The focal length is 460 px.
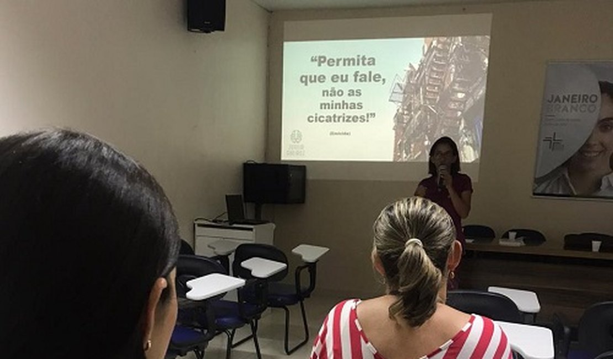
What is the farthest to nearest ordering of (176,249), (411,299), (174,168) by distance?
(174,168) → (411,299) → (176,249)

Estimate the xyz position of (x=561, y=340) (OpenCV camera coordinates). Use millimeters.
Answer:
(1365, 860, 2449)

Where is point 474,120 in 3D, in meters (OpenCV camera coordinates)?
(1.62, -0.57, 4.42)

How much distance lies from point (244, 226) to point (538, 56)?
311 cm

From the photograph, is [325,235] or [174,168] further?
[325,235]

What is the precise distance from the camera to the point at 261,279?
9.31ft

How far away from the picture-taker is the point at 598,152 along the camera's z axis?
4.12 metres

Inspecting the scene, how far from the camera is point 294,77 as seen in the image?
16.0 ft

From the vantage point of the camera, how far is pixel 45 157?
1.29 feet

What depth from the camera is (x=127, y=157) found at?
438 millimetres

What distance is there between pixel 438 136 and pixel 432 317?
3.67 m

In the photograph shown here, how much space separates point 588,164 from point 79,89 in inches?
164

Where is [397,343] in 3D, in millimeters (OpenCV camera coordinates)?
(220, 395, 1103)

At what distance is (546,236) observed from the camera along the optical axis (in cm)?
429

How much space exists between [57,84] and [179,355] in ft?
5.33

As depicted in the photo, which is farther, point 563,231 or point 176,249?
point 563,231

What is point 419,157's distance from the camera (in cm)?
459

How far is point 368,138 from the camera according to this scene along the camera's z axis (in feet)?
15.4

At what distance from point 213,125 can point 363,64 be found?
167 cm

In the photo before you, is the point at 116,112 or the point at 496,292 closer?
the point at 496,292

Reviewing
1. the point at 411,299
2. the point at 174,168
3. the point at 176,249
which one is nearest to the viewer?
the point at 176,249

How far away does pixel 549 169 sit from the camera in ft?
14.0

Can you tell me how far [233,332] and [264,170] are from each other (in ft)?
6.28
